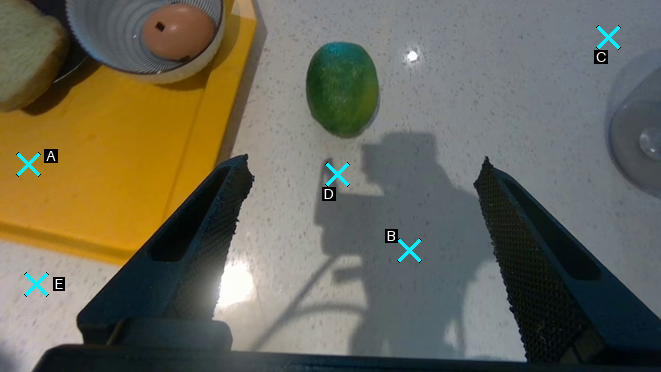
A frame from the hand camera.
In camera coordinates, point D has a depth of 32 centimeters.
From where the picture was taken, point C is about 37 centimeters away.
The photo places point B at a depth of 32 centimeters.
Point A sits 29 centimeters from the camera.
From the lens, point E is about 29 centimeters away.
